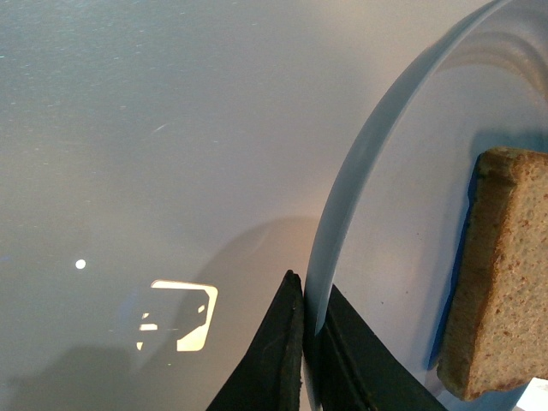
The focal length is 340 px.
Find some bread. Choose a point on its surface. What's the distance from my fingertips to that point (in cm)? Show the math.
Where the fingertips would meet: pixel (303, 282), depth: about 10.2 cm
Bread: pixel (506, 282), depth: about 13.7 cm
Forward = object depth - fingertip depth = 13.7 - 10.2 = 3.5 cm
Right of the fingertips: about 8.5 cm
Down from the fingertips: about 0.8 cm
Total distance = sqrt(forward^2 + right^2 + down^2) = sqrt(3.5^2 + 8.5^2 + 0.8^2) = 9.2 cm
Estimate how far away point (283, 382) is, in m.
0.063
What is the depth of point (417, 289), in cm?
13.8
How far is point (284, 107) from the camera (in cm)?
27.0
